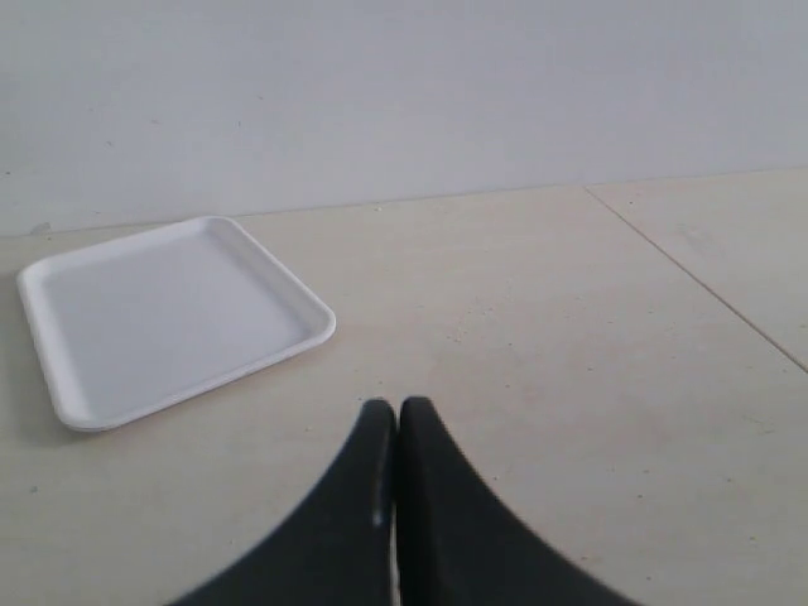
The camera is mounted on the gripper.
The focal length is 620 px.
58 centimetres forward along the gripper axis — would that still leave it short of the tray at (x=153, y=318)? no
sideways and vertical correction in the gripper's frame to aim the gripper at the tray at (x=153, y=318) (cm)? left: 19.4 centimetres, down: 13.5 centimetres
